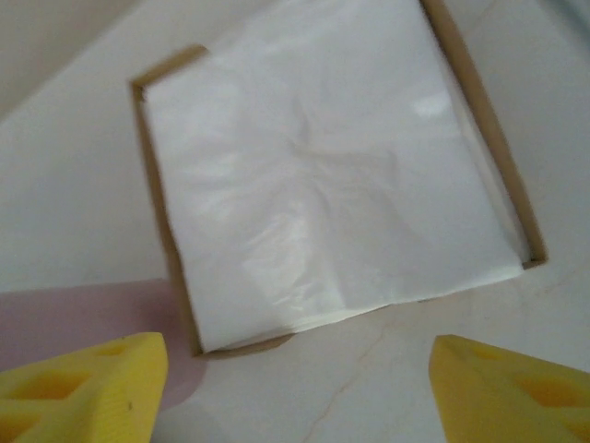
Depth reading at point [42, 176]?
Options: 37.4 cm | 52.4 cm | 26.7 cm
37.4 cm
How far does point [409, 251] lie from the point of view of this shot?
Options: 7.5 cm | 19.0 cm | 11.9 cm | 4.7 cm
19.0 cm
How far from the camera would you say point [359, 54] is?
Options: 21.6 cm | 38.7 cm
21.6 cm
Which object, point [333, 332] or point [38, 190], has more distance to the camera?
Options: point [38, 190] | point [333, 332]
point [38, 190]
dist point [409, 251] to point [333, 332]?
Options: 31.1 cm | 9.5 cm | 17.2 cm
9.5 cm
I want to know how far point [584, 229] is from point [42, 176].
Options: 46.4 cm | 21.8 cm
46.4 cm
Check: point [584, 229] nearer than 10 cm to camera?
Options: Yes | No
No
